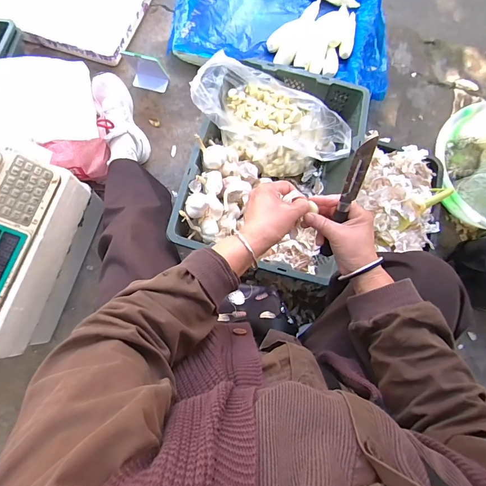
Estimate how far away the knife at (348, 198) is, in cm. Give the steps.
Edges: (370, 137), (325, 256)
Real size across the view: about 16.9 cm
Size in the image = sqrt((370 - 325)^2 + (256 - 137)^2) = 127 px
Focal length: about 330 px
Depth = focal length * real size / size in the image = 330 * 16.9 / 127 = 43.9 cm
